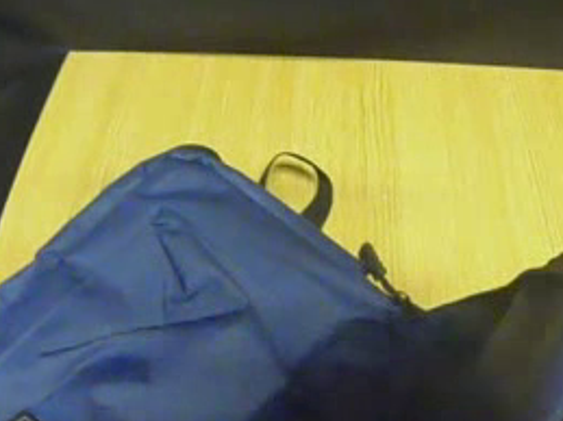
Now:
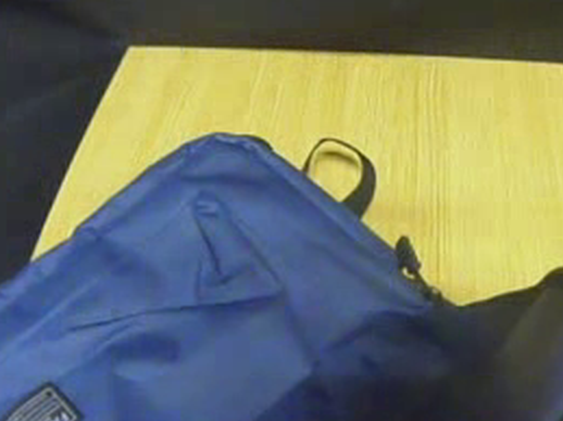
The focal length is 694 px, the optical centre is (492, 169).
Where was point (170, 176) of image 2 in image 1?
[129, 195]
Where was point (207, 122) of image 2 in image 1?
[155, 130]
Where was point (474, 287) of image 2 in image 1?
[436, 289]
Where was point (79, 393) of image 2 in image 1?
out of view
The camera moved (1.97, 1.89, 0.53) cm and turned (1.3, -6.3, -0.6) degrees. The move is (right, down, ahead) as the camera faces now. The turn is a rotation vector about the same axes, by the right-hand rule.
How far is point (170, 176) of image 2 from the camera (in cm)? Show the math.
Same point in image 1: (129, 195)
Lens distortion: too large to triangulate
Estimated depth: about 35.0 cm
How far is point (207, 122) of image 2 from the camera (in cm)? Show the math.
Same point in image 1: (155, 130)
Lens distortion: too large to triangulate
Estimated depth: about 56.9 cm
